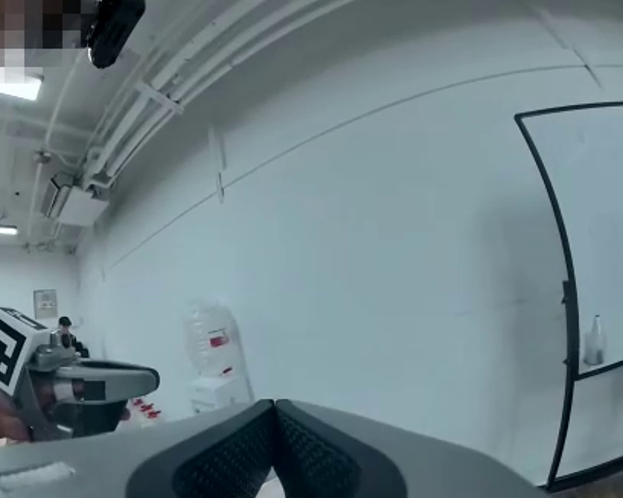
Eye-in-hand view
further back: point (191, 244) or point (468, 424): point (191, 244)
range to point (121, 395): 14 cm
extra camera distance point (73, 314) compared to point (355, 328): 174 cm
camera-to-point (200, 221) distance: 161 cm
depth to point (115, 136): 136 cm
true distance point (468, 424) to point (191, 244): 204 cm
